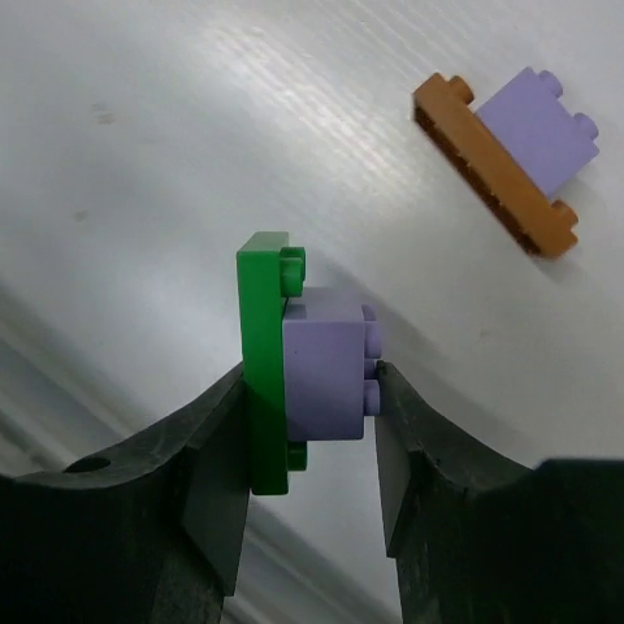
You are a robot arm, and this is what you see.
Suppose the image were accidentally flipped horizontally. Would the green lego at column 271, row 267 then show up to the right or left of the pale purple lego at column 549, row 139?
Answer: right
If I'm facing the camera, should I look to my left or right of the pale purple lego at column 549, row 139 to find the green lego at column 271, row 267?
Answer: right
